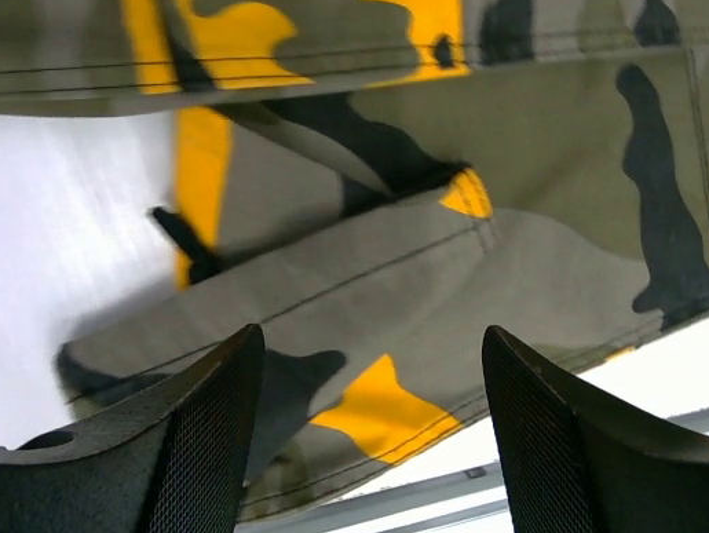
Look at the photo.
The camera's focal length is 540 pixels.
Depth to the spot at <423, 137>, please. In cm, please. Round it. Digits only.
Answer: 20
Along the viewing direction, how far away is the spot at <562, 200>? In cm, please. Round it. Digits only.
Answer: 22
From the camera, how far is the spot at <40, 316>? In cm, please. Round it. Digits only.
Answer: 21
